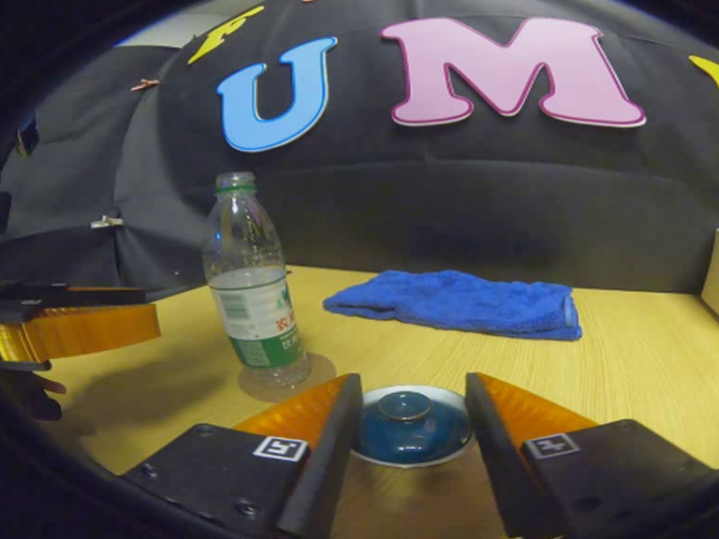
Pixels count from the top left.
Between the blue teacup lid near (411,423) and the folded blue towel near (462,303), the one lying at greater depth is the folded blue towel.
Between the point at (407,80) and the point at (509,105), the one lying at greater depth is the point at (407,80).
Between the point at (569,215) and the point at (586,173), the one lying at greater depth is the point at (569,215).
The point at (506,299) appears at a camera distance of 335 mm.
The point at (415,103) has a depth from the camera of 348 mm.
The range from the camera to the point at (535,228) is 352 mm.
